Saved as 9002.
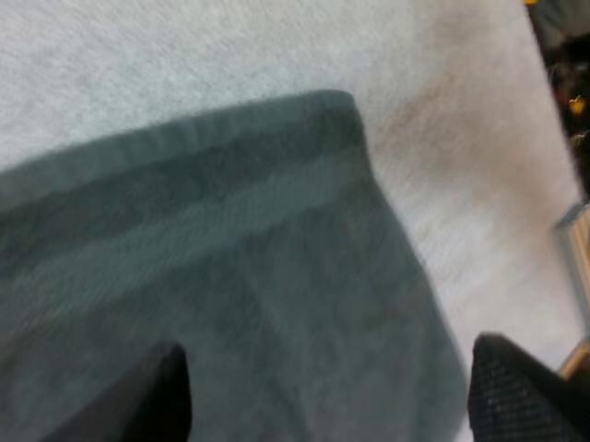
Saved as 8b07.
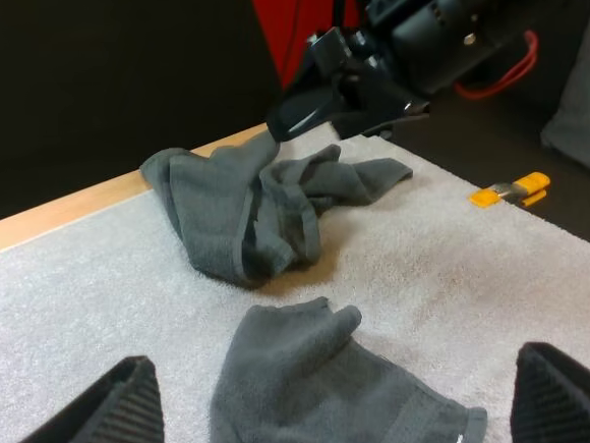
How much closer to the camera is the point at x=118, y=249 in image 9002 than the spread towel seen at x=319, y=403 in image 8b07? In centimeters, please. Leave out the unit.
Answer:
23.2
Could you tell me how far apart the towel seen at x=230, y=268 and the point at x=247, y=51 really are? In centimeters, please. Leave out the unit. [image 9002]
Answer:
12.8
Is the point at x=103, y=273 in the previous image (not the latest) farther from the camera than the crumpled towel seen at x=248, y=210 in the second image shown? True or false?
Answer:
false
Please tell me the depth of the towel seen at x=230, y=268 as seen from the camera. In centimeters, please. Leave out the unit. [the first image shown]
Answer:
30.9
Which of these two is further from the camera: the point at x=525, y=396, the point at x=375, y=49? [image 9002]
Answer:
point at x=375, y=49
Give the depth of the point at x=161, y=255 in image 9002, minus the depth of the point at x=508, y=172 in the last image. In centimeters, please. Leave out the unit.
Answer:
-98.0
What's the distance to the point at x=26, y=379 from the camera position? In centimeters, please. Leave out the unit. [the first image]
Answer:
24.0
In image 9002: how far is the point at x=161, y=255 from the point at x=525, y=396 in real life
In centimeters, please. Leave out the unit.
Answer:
22.9
